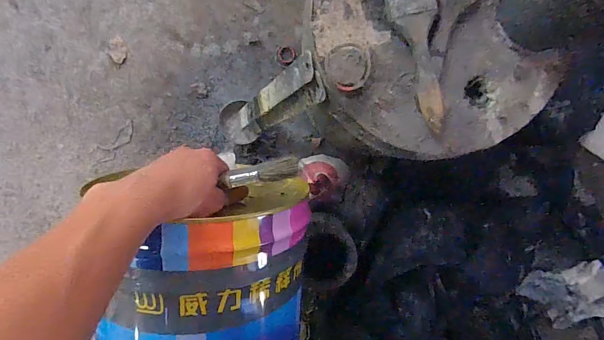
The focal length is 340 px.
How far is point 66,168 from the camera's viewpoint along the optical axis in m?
0.655

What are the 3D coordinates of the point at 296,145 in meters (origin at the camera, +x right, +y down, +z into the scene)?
(-0.011, -0.049, 0.675)

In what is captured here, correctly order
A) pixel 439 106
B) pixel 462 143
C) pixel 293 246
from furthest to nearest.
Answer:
pixel 293 246 → pixel 462 143 → pixel 439 106

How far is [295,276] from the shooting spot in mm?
394

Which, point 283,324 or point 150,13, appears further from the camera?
point 150,13

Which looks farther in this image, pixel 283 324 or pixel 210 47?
pixel 210 47

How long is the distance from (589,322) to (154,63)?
1.013 m

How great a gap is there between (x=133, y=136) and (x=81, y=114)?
4.08 inches

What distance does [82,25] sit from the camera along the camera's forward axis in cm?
64.3

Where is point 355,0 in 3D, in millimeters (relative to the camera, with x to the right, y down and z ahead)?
(52, -165, 334)

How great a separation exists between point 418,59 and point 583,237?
0.587 meters

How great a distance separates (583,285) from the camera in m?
0.665

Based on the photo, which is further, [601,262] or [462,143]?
[601,262]

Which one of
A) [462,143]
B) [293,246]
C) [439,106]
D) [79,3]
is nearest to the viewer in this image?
[439,106]

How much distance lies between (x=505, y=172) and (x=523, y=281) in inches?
8.84

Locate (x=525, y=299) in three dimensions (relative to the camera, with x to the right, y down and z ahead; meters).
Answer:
(0.430, 0.249, 0.658)

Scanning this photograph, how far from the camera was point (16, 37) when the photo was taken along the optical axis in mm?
637

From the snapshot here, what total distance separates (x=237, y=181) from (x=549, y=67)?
32.6cm

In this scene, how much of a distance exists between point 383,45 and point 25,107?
67.3cm

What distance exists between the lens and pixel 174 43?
0.659m

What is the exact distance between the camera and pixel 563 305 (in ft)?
2.171

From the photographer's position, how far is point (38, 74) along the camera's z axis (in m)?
0.645

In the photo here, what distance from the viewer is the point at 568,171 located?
2.074 ft
